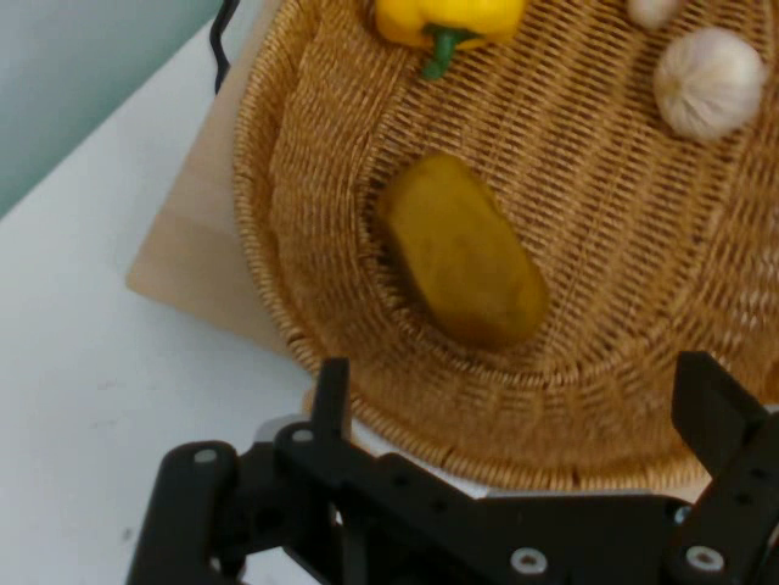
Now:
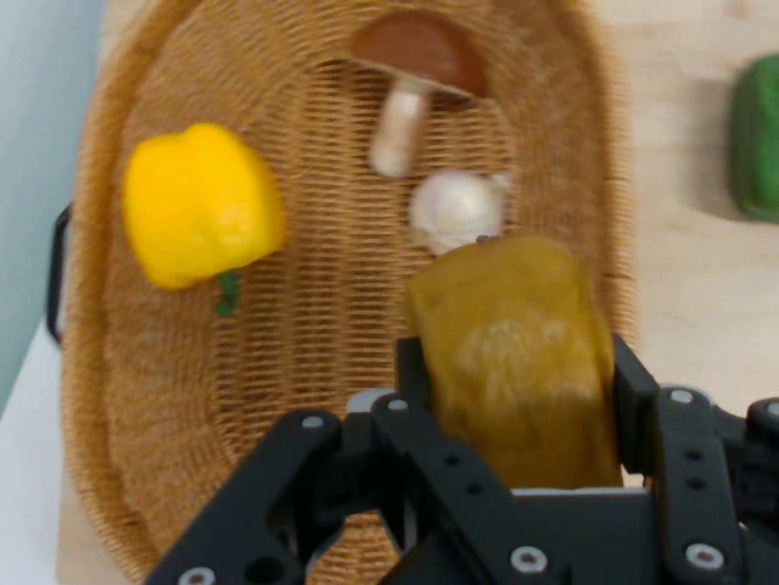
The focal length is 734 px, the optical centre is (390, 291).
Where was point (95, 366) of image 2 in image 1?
[292, 63]
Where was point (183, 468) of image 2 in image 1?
[314, 222]
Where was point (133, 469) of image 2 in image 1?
[280, 189]
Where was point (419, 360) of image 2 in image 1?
moved
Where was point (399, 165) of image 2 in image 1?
[658, 9]
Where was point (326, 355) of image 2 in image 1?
[502, 176]
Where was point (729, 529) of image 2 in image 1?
on the gripper
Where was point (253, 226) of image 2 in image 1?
out of view
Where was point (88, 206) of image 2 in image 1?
out of view
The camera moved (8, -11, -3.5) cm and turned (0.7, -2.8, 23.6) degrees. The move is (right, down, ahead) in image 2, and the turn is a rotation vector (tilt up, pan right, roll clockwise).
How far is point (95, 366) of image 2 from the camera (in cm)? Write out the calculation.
Match in image 1: (292, 63)
Lens distortion: small
Corrected for the turn = (292, 63) rotated by (-0.7, 2.8, -23.6) degrees = (247, 125)
Shift in y = 125 - 366 = -241 px
Pixels from centre = 125 - 291 = -166 px
Depth = (focal length * move down - pixels from centre * move ahead) / shift = (734 * (-11) - (-166) * (-3.5)) / (-241) = (-8074 - 581) / (-241) = -8655 / (-241) = 35.9 cm
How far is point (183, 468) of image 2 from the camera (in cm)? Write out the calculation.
Match in image 1: (314, 222)
Lens distortion: small
Corrected for the turn = (314, 222) rotated by (-0.7, 2.8, -23.6) degrees = (330, 260)
Shift in y = 260 - 468 = -208 px
Pixels from centre = 260 - 291 = -31 px
Depth = (focal length * move down - pixels from centre * move ahead) / shift = (734 * (-11) - (-31) * (-3.5)) / (-208) = (-8074 - 108.5) / (-208) = -8182.5 / (-208) = 39.3 cm
